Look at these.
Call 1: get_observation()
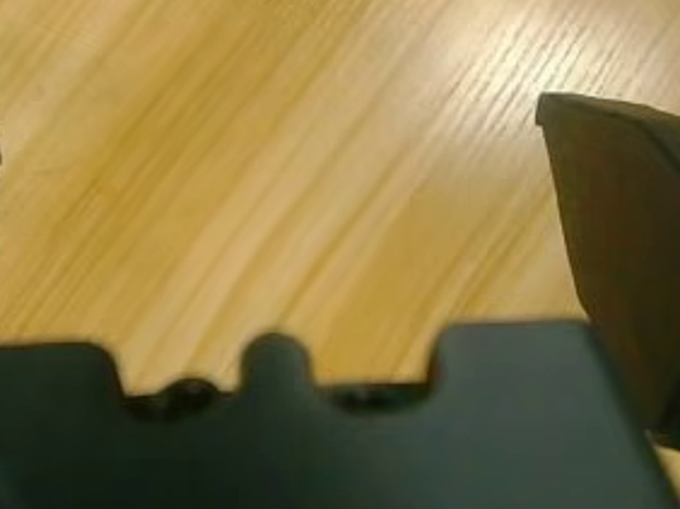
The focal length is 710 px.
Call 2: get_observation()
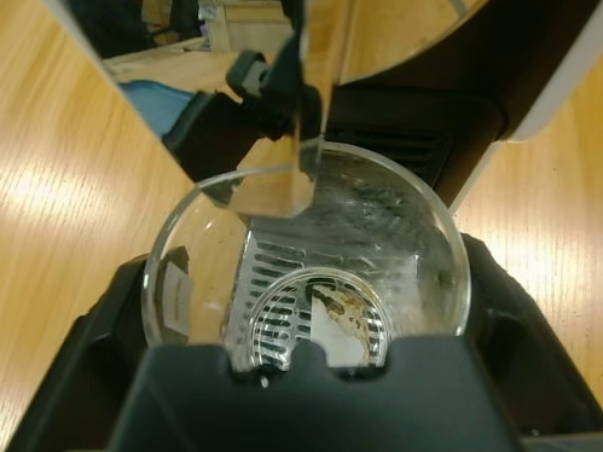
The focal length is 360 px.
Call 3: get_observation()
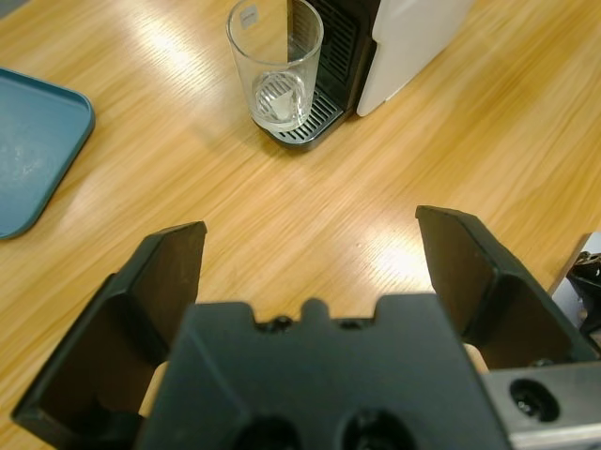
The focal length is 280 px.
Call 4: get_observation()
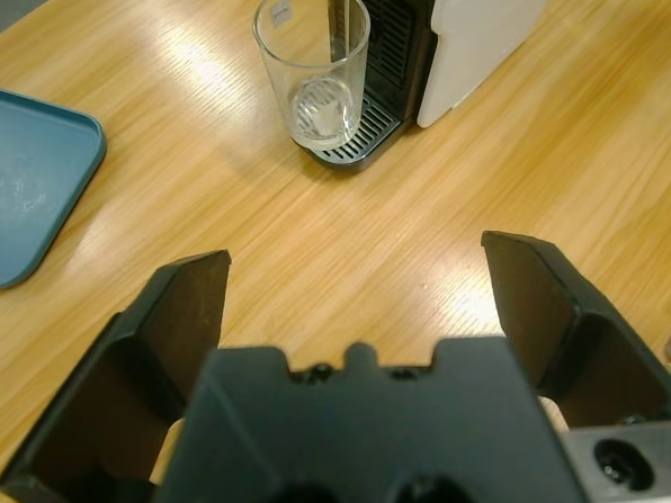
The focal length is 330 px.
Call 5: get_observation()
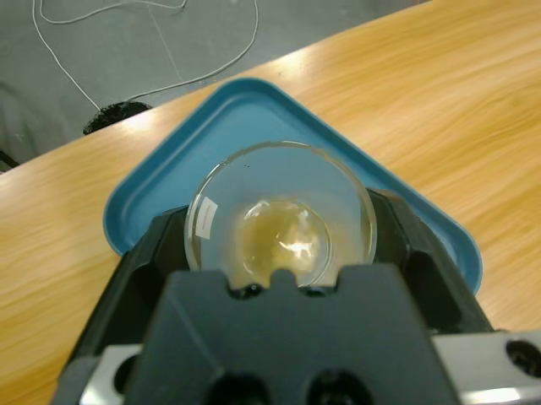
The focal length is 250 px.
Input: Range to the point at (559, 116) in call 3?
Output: Approximately 344 mm.
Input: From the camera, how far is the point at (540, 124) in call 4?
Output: That's 322 mm.
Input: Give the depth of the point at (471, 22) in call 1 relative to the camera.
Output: Looks like 266 mm.
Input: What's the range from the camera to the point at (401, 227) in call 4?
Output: Approximately 289 mm.
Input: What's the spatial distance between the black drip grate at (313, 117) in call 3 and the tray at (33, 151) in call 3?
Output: Around 292 mm.
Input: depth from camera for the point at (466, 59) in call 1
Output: The point at (466, 59) in call 1 sits about 265 mm away.
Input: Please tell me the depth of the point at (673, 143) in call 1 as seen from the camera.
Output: The camera is 94 mm from the point at (673, 143) in call 1.
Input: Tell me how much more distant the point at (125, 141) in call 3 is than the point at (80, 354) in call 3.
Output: 233 mm behind.
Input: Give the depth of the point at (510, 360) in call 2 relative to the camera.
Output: Close to 80 mm.
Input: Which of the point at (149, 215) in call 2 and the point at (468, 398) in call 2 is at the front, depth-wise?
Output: the point at (468, 398) in call 2
